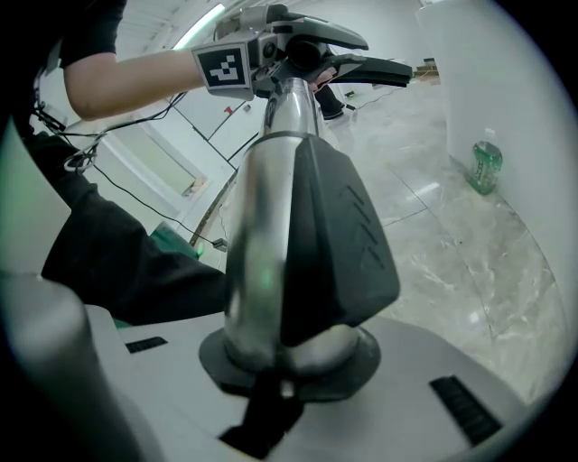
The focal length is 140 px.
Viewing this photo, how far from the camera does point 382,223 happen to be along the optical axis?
42.4cm

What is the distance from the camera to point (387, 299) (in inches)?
4.10

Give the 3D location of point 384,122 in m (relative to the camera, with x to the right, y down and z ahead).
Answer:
(0.755, -0.909, 0.810)

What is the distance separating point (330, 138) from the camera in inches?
45.56

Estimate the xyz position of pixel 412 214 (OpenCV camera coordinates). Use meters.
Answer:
(0.400, -0.062, 0.368)

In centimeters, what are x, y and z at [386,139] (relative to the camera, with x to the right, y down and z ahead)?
(60.9, -60.1, 67.2)

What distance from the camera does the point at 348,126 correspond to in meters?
1.13

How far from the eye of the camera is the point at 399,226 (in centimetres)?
37.6

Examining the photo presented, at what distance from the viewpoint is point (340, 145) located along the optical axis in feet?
3.11

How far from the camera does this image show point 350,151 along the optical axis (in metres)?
0.82

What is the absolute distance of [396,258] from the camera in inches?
13.29

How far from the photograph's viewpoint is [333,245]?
0.334 ft
